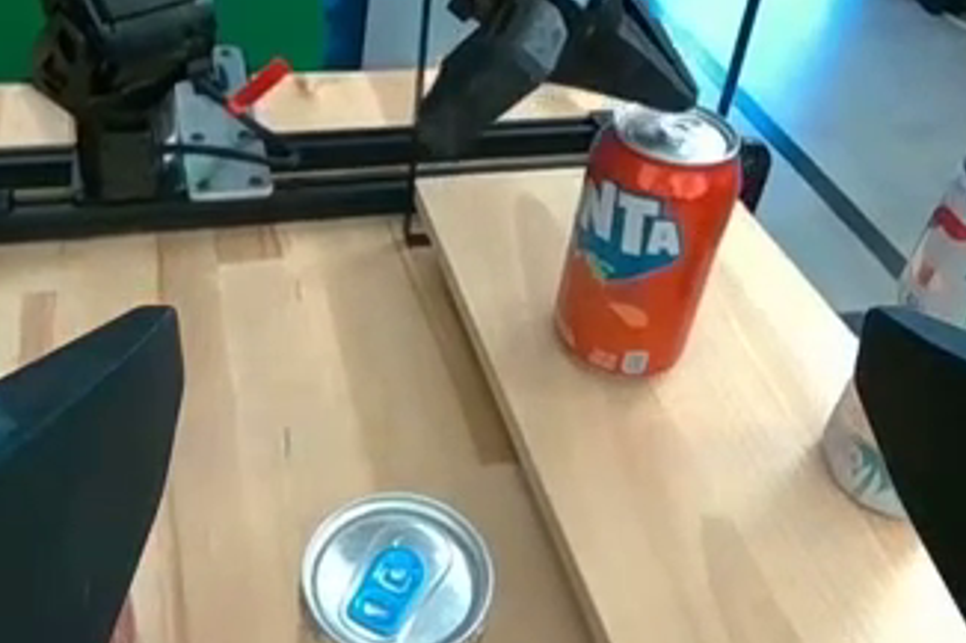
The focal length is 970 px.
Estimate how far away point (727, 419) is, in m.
0.443
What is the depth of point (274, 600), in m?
0.394
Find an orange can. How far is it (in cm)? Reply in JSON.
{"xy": [668, 155], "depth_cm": 39.7}
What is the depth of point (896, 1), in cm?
336.6
